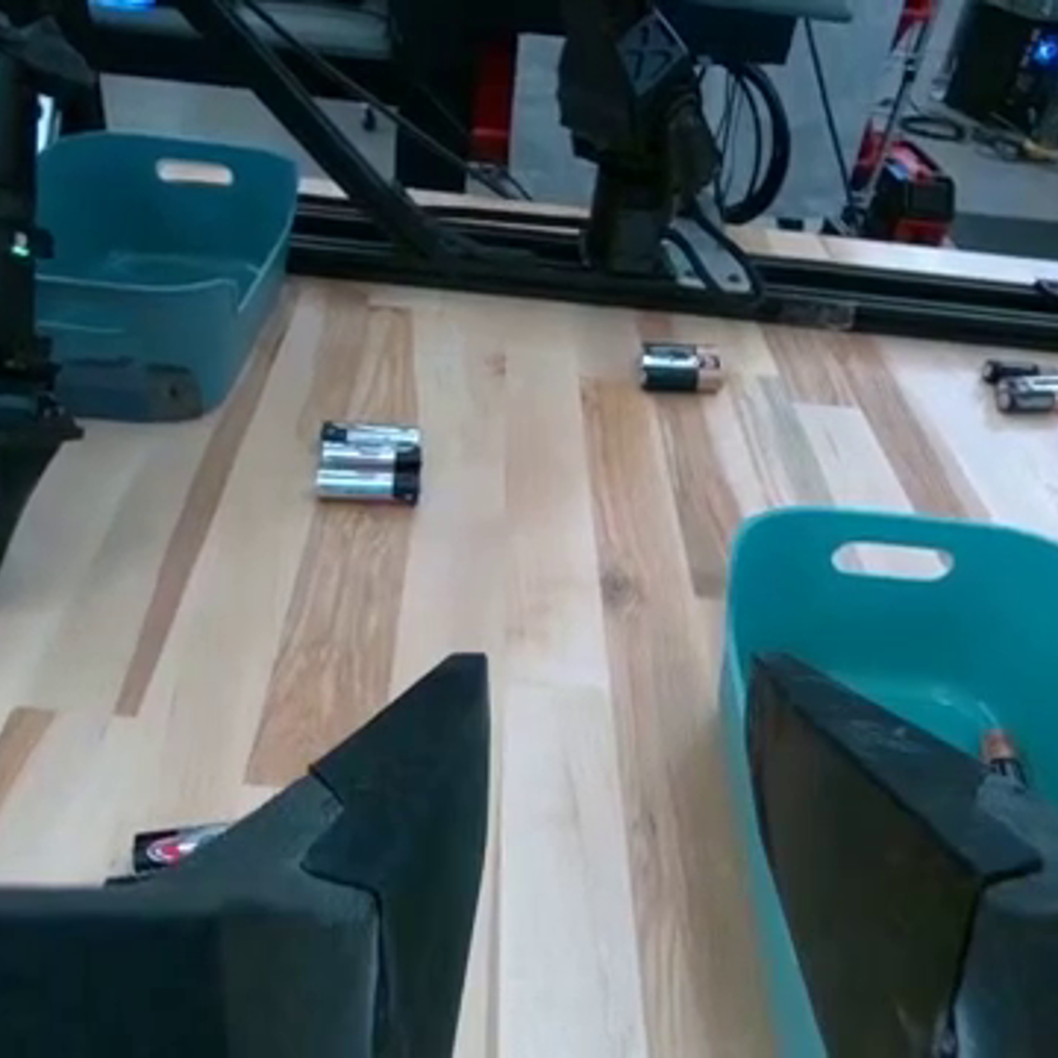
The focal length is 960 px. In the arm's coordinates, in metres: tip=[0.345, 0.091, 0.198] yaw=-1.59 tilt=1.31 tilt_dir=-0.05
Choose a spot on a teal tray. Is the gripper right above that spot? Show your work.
Teal tray: at (1015, 645)
Where the gripper would land: below the picture
Error right in the picture ~ 0.200 m
Error up in the picture ~ 0.201 m
Picture right, in the arm's axes = (cos(yaw), sin(yaw)) = (cos(-1.59), sin(-1.59)) = (-0.019, -1.000)
Picture up, in the arm's axes = (-sin(yaw), cos(yaw)) = (1.000, -0.019)
Move = error right * picture right + error up * picture up = 0.200 * (-0.019, -1.000) + 0.201 * (1.000, -0.019) = (0.197, -0.204) m
Goal = tip + move = (0.345, 0.091) + (0.197, -0.204) = (0.542, -0.113) m
Distance to move = sqrt(0.197**2 + (-0.204)**2) = 0.284 m
Lined up (within 0.02 m)? 0.284 >= 0.02, so no
